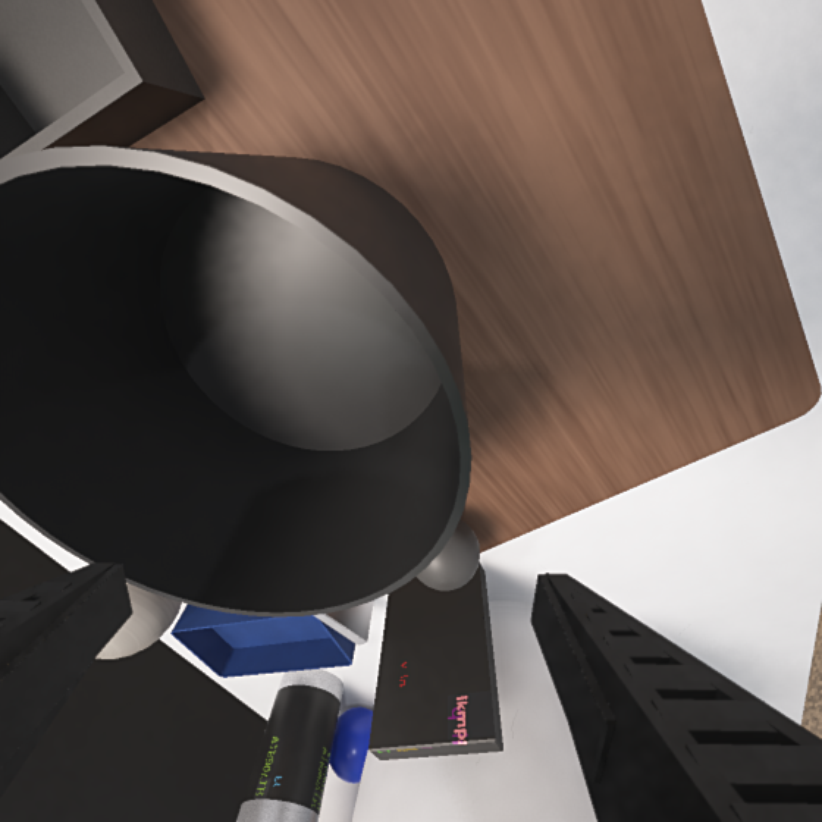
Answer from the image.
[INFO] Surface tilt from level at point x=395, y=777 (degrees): 84
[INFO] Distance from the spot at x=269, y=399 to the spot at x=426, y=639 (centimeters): 17.0
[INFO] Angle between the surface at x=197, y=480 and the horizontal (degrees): 90
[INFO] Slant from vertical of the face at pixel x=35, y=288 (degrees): 0
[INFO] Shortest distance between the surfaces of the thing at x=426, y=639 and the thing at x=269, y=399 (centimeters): 11.6
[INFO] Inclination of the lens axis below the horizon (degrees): 58
